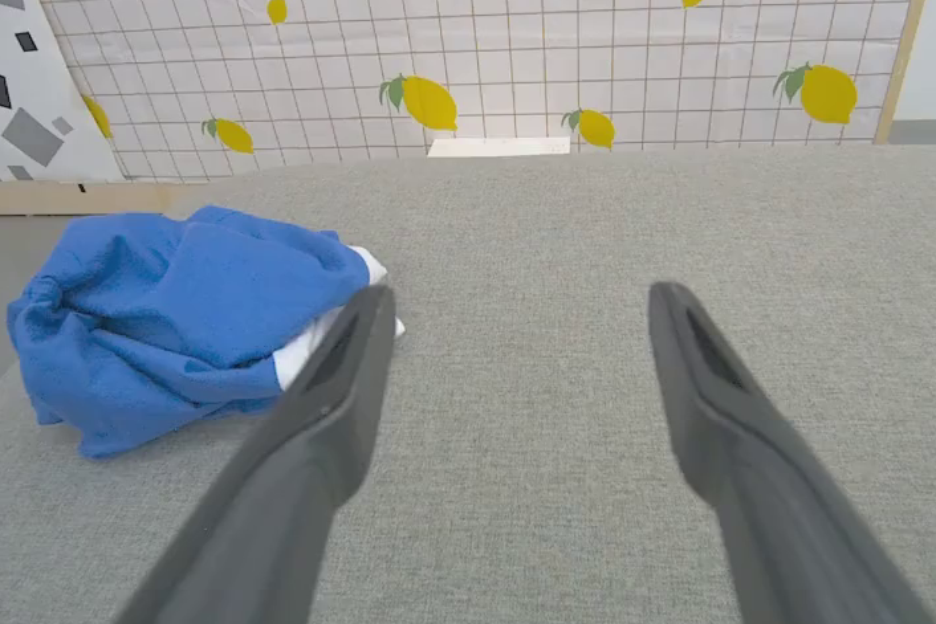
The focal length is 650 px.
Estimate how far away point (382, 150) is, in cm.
103.5
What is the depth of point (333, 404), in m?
0.080
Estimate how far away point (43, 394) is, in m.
0.244
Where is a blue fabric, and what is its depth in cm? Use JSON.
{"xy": [163, 300], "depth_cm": 26.2}
